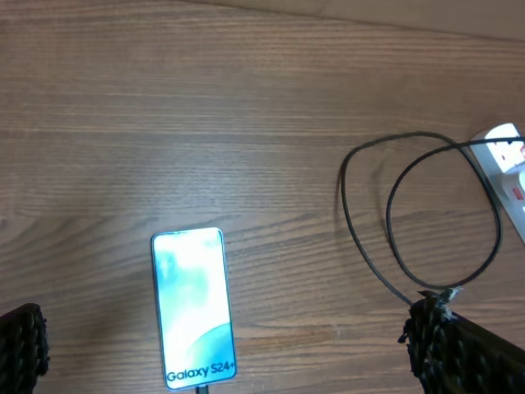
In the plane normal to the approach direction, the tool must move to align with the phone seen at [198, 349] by 1.9 cm to the left and 22.8 cm down.
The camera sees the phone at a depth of 36.5 cm.
